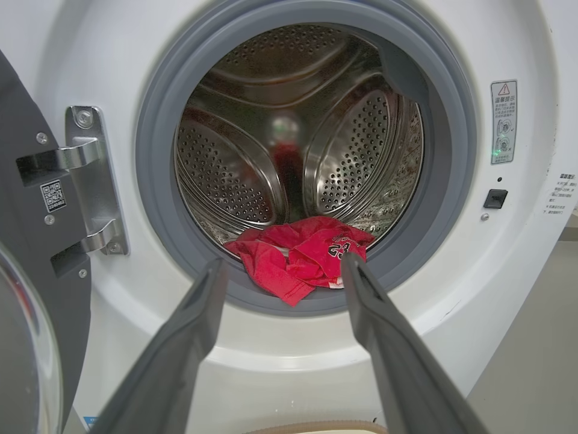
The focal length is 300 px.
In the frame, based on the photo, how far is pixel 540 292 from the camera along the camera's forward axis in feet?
2.939

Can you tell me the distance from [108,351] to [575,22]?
0.537m

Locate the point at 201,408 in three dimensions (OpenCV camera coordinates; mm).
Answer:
(-115, 253, 396)

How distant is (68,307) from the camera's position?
233 mm

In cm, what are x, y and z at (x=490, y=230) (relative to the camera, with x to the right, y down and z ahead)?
(22.7, 1.5, 32.9)

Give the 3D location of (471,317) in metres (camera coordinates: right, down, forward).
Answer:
(0.227, 0.126, 0.368)

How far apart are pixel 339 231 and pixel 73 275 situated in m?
0.322

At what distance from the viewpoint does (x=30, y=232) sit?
188 mm

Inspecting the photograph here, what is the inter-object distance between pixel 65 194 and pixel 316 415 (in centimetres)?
42.3

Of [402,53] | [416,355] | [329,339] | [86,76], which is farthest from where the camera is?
[329,339]

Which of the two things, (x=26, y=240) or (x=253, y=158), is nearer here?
(x=26, y=240)

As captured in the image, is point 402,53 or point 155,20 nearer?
point 155,20

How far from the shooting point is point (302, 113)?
55.5 cm

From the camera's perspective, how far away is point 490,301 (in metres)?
0.358

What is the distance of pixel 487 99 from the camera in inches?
10.20

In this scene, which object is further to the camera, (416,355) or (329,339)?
(329,339)

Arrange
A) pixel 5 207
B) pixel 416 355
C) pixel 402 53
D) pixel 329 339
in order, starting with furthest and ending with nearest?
pixel 329 339, pixel 402 53, pixel 5 207, pixel 416 355

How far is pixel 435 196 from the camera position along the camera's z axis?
31.6cm

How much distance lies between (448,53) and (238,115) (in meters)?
0.386

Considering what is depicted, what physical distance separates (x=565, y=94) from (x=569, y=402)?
2.220 ft

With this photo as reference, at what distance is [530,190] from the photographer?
0.980 feet

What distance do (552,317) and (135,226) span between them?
3.474 ft

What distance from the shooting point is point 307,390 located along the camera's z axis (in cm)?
40.1
